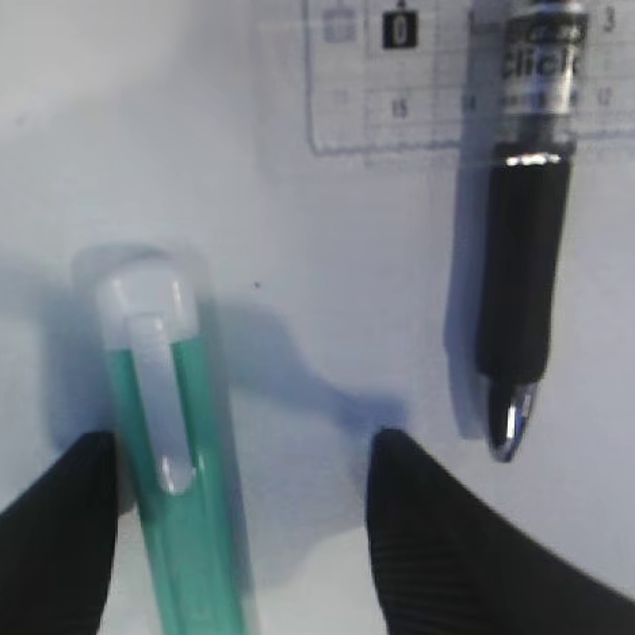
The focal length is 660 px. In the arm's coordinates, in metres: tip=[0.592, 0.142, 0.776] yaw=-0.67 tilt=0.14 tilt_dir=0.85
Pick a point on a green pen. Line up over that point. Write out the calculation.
Green pen: at (183, 500)
Going straight down, the gripper lands at: (241, 478)
Gap right in the image ≈ -0.011 m
Gap up in the image ≈ 0.001 m
Image right, in the arm's axes = (cos(yaw), sin(yaw)) = (cos(-0.67), sin(-0.67)) = (0.784, -0.621)
Image up, in the arm's axes = (-sin(yaw), cos(yaw)) = (0.621, 0.784)
Move = gap right × image right + gap up × image up = -0.011 × (0.784, -0.621) + 0.001 × (0.621, 0.784) = (-0.008, 0.008) m
Target = tip + move = (0.592, 0.142) + (-0.008, 0.008) = (0.584, 0.150) m
Distance to move = √((-0.008)² + 0.008²) = 0.011 m
Lined up before moving (within 0.02 m)? 0.011 < 0.02, so yes
